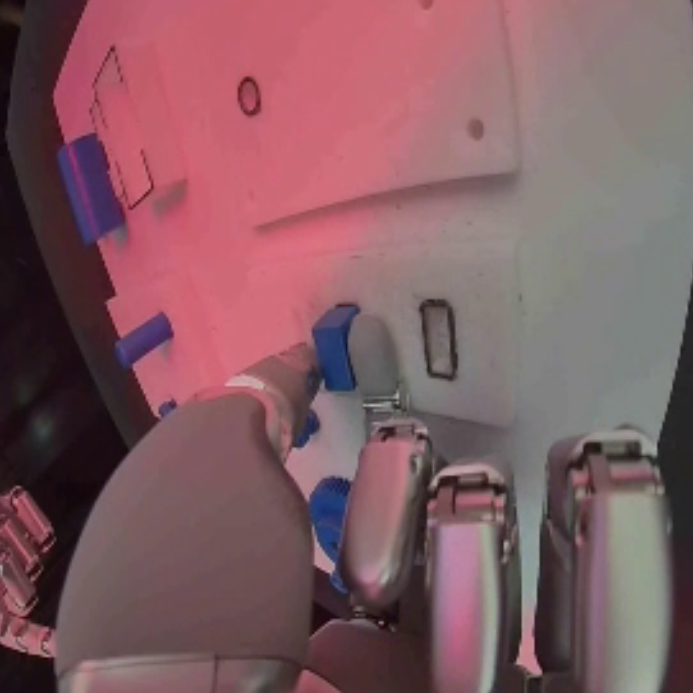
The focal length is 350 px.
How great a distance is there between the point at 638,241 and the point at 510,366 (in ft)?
0.173

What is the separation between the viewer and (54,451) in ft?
2.857

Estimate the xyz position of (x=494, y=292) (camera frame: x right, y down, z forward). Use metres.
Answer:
(0.046, -0.015, 0.105)

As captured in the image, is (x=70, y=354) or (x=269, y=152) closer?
(x=269, y=152)

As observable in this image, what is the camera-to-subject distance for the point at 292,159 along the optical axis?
126 mm

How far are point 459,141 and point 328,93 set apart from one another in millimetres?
45

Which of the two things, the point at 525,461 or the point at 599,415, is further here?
the point at 525,461

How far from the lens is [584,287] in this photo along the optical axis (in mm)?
92

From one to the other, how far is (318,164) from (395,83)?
3.6 centimetres

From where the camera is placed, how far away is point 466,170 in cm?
9.5

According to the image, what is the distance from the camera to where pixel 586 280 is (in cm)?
9.1

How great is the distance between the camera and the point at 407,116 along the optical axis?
0.098 m

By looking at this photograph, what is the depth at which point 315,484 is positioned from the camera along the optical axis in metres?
0.220

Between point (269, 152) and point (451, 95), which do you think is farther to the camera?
point (269, 152)

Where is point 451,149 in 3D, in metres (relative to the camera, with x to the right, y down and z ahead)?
(0.030, -0.047, 0.095)

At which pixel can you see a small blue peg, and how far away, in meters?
[336,346], 0.127 meters

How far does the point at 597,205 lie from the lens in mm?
83

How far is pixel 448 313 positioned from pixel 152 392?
0.288m
